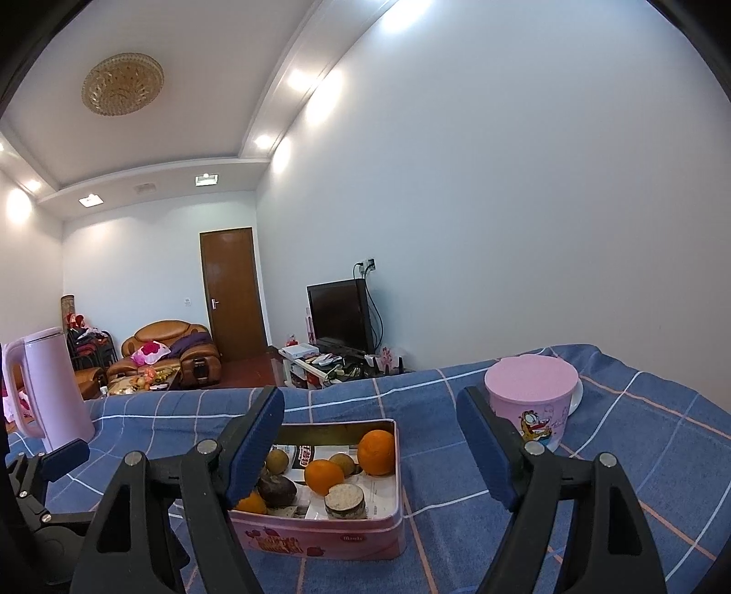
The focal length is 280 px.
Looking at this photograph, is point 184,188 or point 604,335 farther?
point 184,188

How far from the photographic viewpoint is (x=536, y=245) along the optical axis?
85.9cm

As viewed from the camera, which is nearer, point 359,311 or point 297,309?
point 359,311

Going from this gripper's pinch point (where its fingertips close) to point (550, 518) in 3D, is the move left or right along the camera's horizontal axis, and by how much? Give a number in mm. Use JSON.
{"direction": "right", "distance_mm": 43}

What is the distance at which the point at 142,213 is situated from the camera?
317.1 centimetres

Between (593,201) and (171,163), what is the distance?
4.187 m

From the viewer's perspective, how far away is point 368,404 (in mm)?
343

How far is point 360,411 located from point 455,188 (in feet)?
3.640

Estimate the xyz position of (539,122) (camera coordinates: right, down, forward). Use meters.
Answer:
(0.621, -0.696, 0.694)

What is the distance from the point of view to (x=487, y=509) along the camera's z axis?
7.10 inches

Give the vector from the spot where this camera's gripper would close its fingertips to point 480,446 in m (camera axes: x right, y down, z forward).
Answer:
(0.038, 0.009, -0.045)

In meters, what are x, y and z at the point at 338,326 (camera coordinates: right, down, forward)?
(-0.203, 0.082, 1.913)

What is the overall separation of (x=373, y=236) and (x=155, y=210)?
3.978 m

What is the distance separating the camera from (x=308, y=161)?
2329mm

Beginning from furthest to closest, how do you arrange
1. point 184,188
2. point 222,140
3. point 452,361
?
point 184,188, point 222,140, point 452,361

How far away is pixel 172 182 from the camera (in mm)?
3035

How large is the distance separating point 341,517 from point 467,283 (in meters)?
1.129

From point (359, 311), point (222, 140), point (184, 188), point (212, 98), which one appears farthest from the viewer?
point (184, 188)

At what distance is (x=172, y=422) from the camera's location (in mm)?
329

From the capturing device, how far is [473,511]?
0.182 m

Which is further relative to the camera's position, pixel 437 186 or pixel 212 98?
pixel 212 98

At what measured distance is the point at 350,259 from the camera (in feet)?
6.402

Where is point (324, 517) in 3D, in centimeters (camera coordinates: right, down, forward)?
(-3.9, 17.9, 20.0)

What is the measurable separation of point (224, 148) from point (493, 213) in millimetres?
3489

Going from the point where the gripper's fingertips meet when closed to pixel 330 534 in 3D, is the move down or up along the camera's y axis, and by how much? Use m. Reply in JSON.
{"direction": "down", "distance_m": 0.113}

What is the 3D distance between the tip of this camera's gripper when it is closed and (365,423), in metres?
0.187

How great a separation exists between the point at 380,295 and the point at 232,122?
106.96 inches
